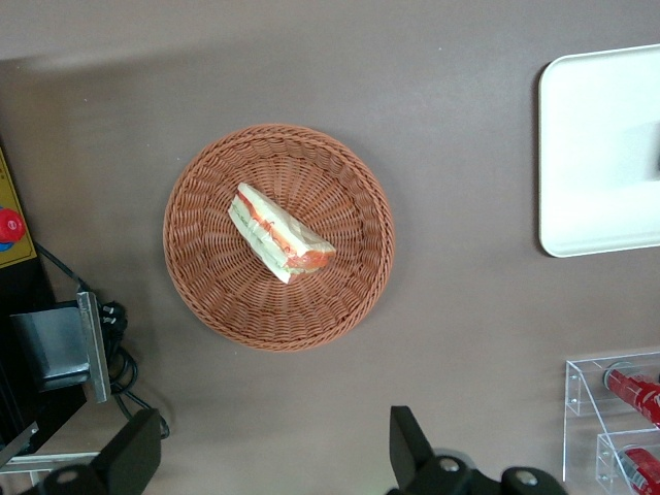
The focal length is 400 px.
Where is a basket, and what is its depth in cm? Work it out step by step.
Location: (303, 169)
Edge pixels: (164, 237), (393, 237)
Apparent size = 393 - 164 = 229 px
True size ≈ 28.8 cm
Distance from the camera = focal length · true size / apparent size = 400 · 28.8 / 229 = 50.3 cm
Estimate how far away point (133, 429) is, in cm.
12.3
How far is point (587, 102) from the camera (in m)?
0.524
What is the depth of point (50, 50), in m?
0.505
